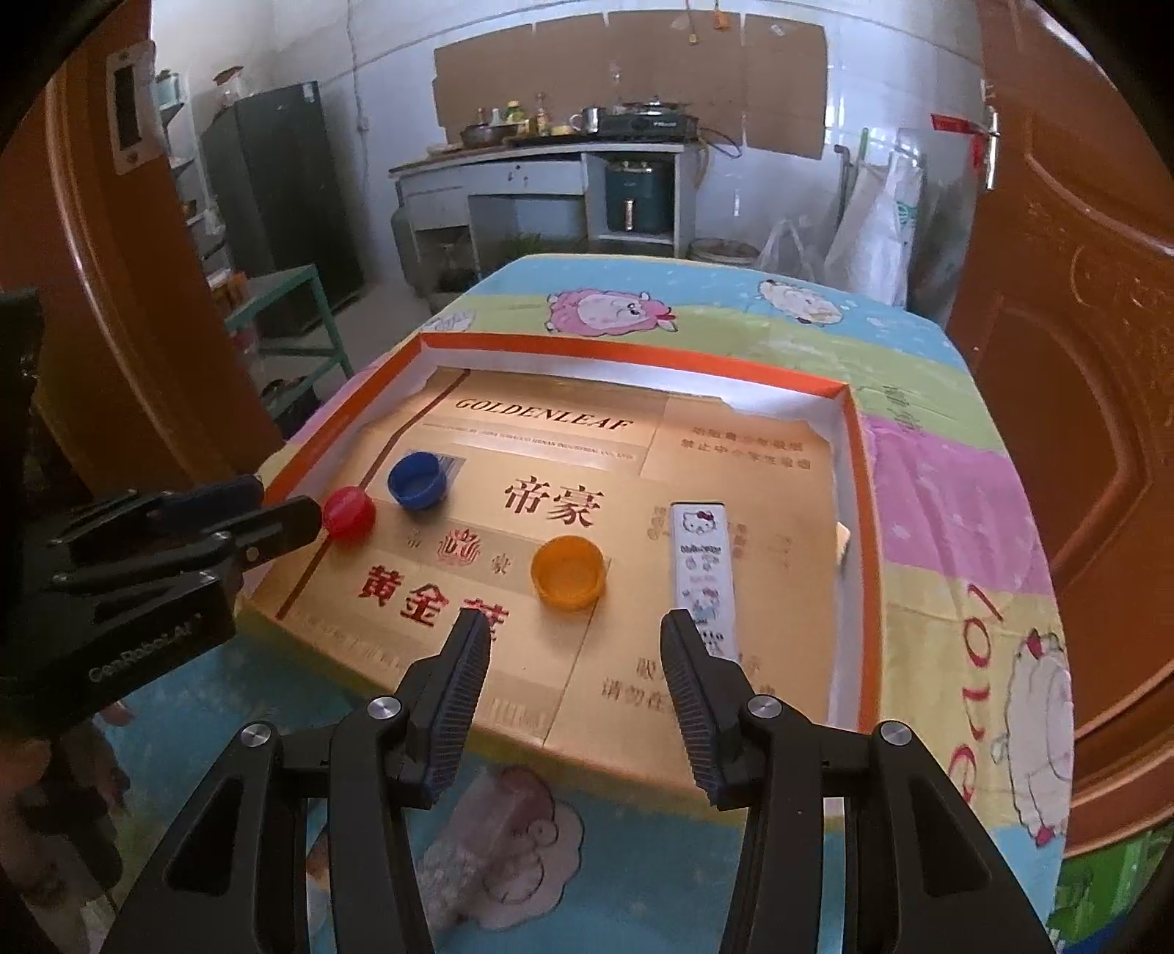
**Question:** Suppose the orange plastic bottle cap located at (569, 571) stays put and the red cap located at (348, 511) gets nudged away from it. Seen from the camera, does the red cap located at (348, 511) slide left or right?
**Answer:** left

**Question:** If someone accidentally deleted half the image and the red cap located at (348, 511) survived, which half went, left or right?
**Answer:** right

